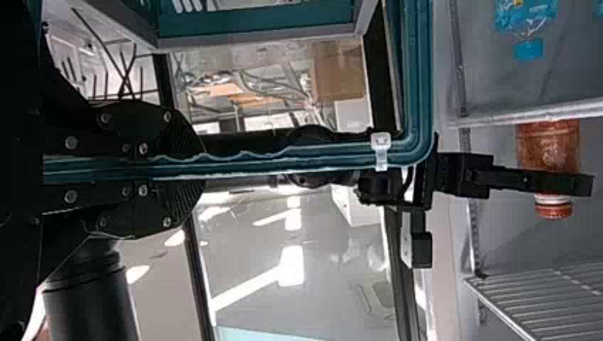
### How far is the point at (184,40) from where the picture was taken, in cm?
26.7

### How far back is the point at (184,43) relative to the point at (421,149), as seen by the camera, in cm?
12.3

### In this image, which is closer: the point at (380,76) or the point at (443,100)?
point at (443,100)

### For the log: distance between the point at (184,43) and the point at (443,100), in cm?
46.6

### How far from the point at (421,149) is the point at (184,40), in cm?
22.5

